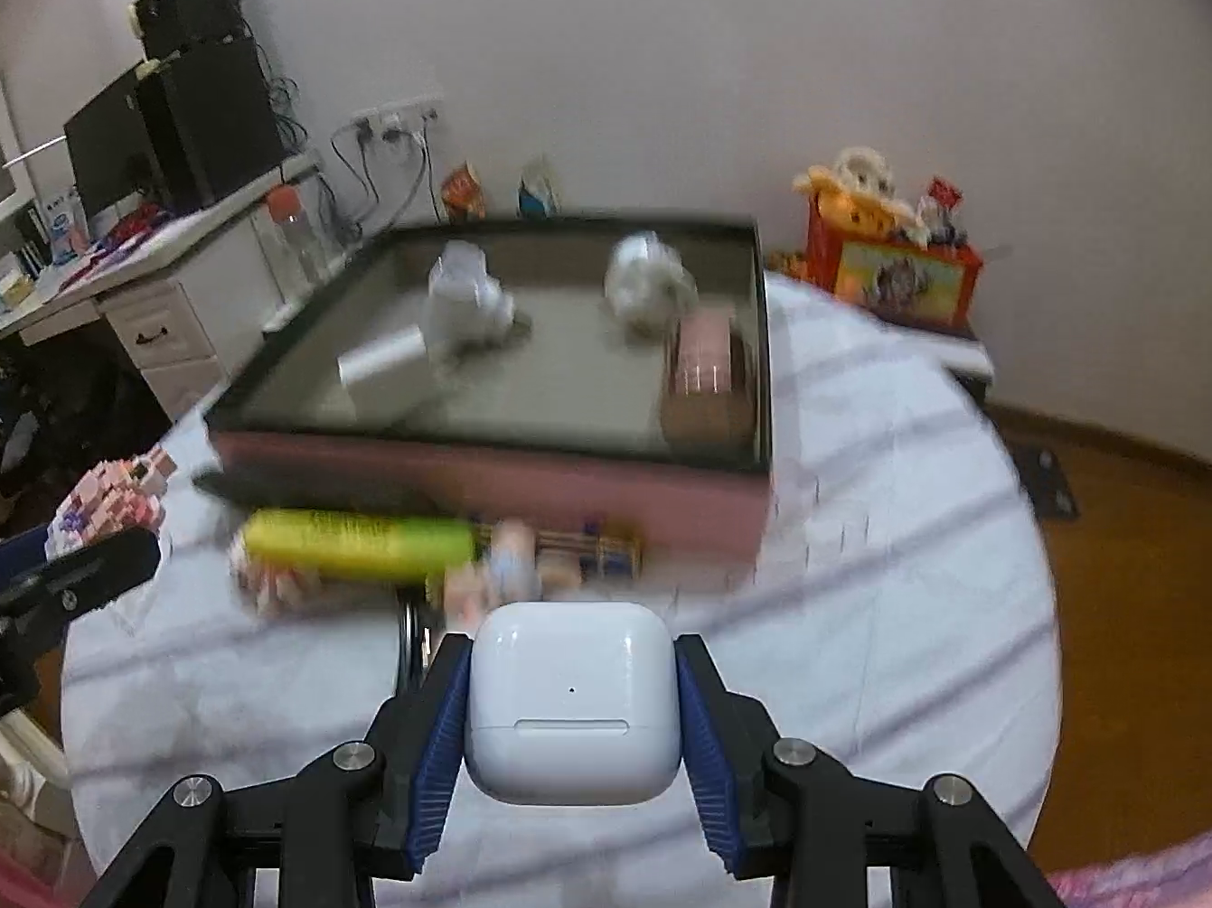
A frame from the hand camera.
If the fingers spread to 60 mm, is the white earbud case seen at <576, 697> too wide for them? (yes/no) no
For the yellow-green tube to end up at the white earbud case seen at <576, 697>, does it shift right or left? right
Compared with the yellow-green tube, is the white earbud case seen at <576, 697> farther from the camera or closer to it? closer
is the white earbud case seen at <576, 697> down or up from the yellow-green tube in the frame down
